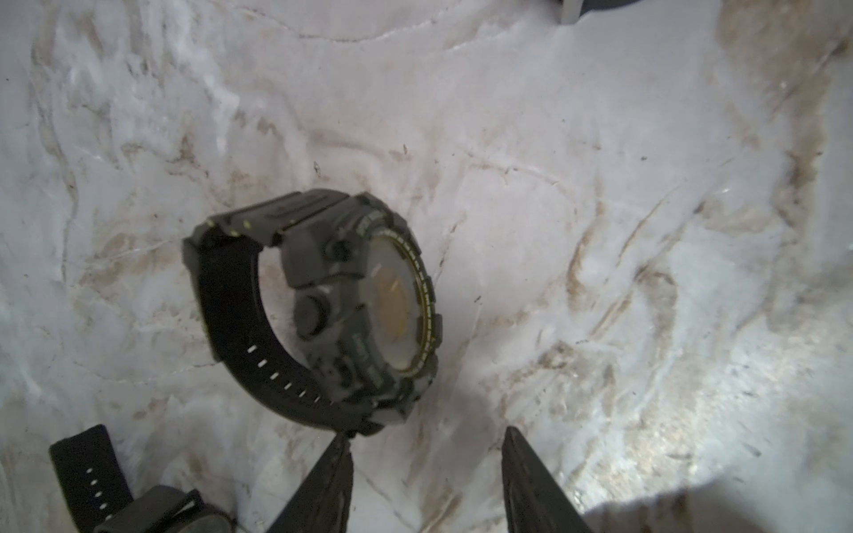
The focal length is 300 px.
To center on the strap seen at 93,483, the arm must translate left.
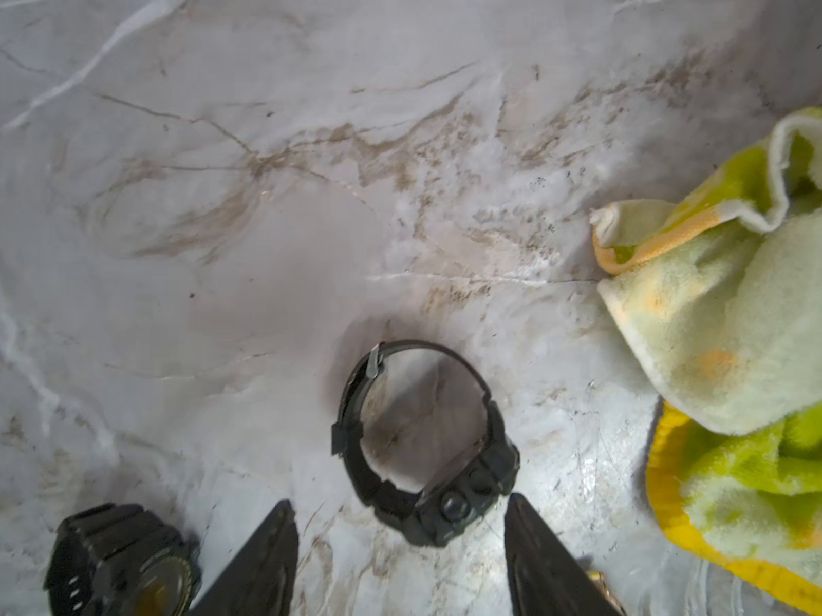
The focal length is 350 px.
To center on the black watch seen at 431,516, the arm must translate right.
